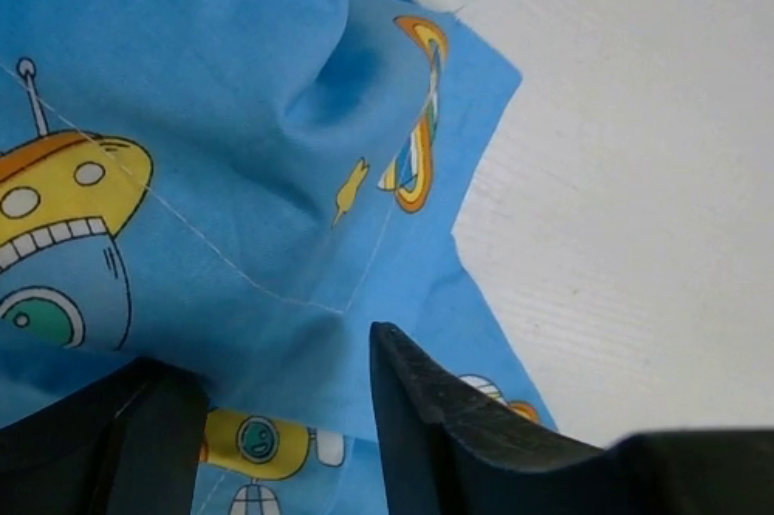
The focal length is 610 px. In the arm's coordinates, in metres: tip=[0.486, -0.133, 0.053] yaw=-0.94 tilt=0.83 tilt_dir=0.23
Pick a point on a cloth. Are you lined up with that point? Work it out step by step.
Cloth: pixel (198, 73)
Where the gripper would land if lowered straight down: (287, 332)
Error right in the image: about -0.026 m
Error up in the image: about 0.056 m
Image right, in the arm's axes = (cos(yaw), sin(yaw)) = (cos(-0.94), sin(-0.94)) = (0.590, -0.808)
Image up, in the arm's axes = (-sin(yaw), cos(yaw)) = (0.808, 0.590)
Move = error right * image right + error up * image up = -0.026 * (0.590, -0.808) + 0.056 * (0.808, 0.590) = (0.030, 0.054) m
New position = tip + move = (0.486, -0.133) + (0.030, 0.054) = (0.516, -0.079) m
Distance to move = sqrt(0.030^2 + 0.054^2) = 0.062 m
Lined up (within 0.02 m)? 0.062 >= 0.02, so no
